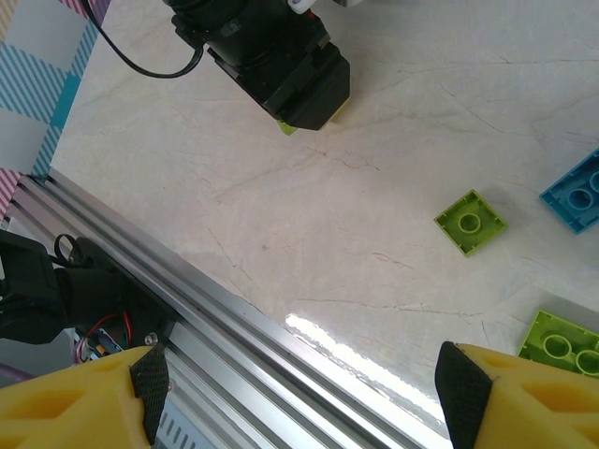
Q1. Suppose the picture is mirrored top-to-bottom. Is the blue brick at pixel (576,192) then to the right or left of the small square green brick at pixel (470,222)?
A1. right

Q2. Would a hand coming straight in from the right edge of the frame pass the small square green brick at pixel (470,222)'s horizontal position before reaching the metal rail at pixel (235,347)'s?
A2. yes

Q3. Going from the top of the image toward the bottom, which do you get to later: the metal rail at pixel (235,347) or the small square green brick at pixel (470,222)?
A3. the metal rail

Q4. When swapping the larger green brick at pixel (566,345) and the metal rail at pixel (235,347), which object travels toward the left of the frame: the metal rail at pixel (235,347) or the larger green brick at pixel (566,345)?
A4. the larger green brick

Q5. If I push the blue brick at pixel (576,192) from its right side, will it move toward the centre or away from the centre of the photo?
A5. toward the centre

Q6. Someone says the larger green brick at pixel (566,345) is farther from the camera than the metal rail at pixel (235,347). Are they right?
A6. no

